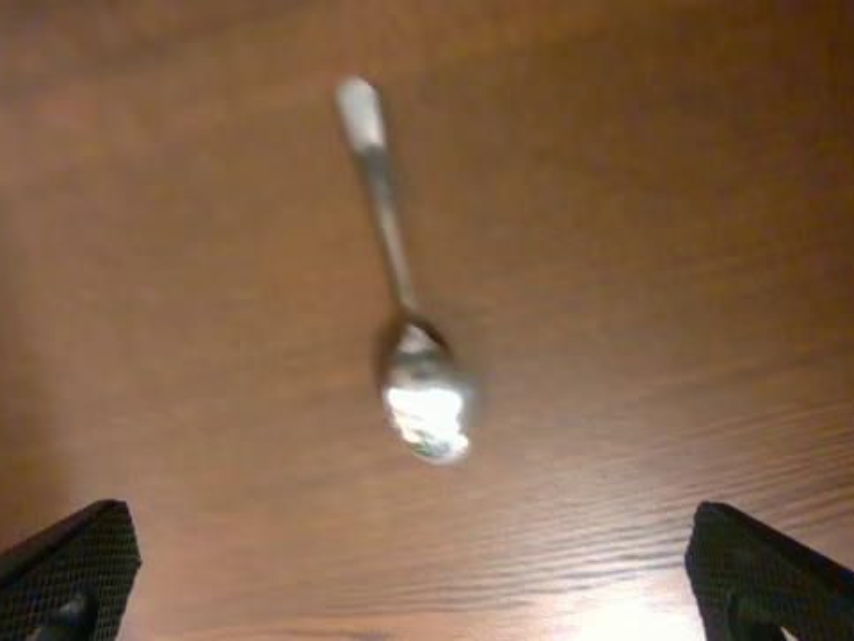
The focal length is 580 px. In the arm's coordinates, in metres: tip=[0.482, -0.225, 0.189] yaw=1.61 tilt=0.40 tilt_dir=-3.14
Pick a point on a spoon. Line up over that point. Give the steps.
Spoon: pixel (424, 383)
Going straight down, the gripper lands at: (401, 378)
Gap right in the picture ≈ 0.011 m
Gap up in the picture ≈ -0.002 m
Picture right, in the arm's axes = (cos(yaw), sin(yaw)) = (cos(1.61), sin(1.61)) = (-0.039, 0.999)
Picture up, in the arm's axes = (-sin(yaw), cos(yaw)) = (-0.999, -0.039)
Move = gap right × picture right + gap up × picture up = 0.011 × (-0.039, 0.999) + (-0.002) × (-0.999, -0.039) = (0.002, 0.011) m
Target = tip + move = (0.482, -0.225) + (0.002, 0.011) = (0.484, -0.214) m
Distance to move = √(0.002² + 0.011²) = 0.011 m
Already lined up (within 0.02 m)? 0.011 < 0.02, so yes
